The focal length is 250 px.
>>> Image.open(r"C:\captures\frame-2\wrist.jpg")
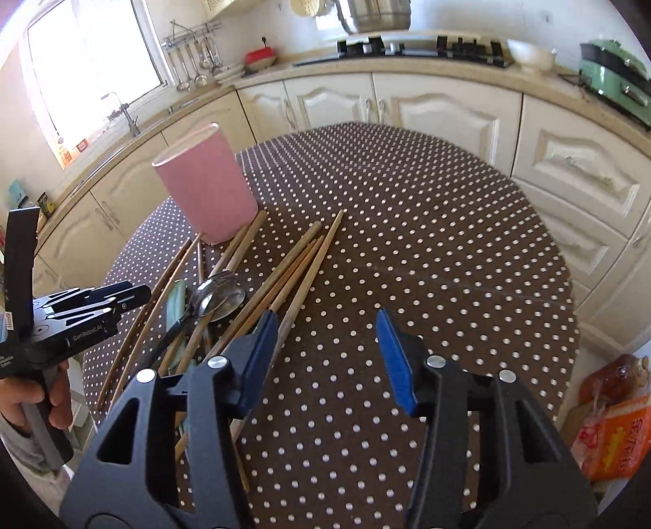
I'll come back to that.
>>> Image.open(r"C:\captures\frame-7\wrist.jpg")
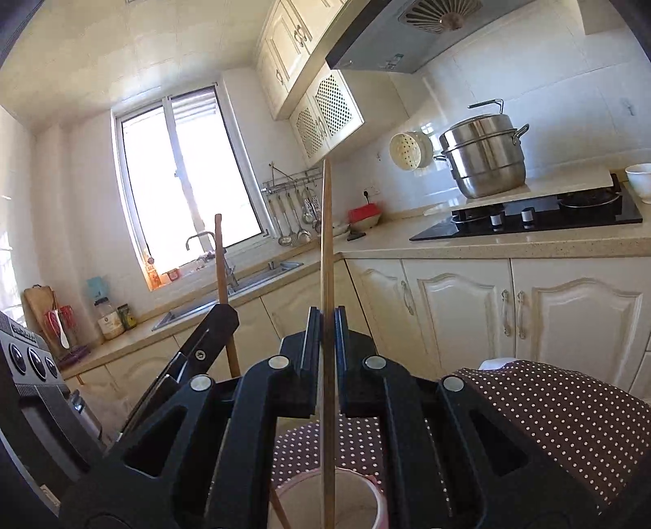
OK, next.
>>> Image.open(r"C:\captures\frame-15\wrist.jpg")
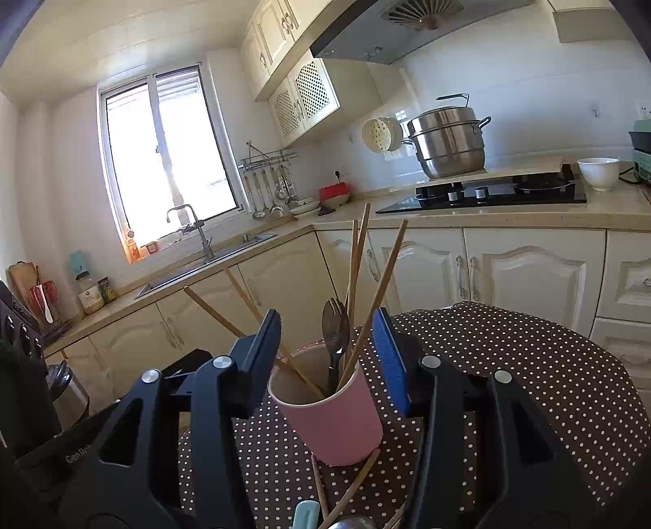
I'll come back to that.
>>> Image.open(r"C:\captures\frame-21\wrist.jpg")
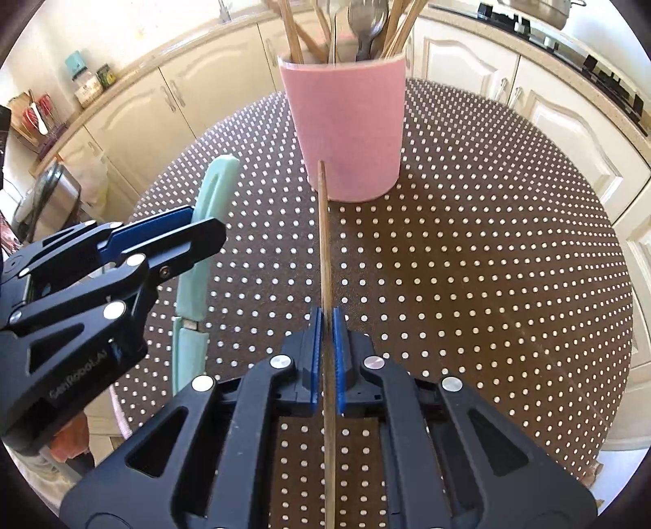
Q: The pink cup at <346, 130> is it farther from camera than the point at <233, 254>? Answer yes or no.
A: no
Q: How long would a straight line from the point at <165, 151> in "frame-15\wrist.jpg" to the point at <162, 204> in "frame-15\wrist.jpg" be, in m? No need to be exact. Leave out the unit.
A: 0.38
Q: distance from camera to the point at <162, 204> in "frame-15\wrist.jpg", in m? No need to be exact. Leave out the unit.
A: 1.42
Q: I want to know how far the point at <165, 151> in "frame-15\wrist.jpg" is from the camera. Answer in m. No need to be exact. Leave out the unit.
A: 1.38
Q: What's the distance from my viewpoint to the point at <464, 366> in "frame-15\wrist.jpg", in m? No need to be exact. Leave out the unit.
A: 0.25
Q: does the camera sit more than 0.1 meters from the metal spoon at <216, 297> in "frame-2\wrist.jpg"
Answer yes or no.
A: yes
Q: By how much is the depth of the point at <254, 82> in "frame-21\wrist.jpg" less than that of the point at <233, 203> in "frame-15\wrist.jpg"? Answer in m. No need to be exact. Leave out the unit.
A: 0.83
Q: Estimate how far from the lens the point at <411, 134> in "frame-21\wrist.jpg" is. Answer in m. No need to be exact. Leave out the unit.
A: 0.23
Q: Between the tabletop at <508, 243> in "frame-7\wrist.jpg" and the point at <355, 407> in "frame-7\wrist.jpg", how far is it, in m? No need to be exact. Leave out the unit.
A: 0.56
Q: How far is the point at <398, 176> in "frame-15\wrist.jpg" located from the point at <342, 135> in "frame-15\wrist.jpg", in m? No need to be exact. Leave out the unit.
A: 0.53
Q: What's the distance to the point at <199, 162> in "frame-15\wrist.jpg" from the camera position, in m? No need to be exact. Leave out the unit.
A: 1.55
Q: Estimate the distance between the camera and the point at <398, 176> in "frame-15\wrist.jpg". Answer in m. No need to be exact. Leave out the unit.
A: 1.43
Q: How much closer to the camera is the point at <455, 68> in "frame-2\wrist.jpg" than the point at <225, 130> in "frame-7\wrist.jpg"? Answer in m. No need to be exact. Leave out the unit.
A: 1.20
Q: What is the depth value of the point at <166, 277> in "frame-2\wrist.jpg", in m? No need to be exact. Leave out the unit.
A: 0.24
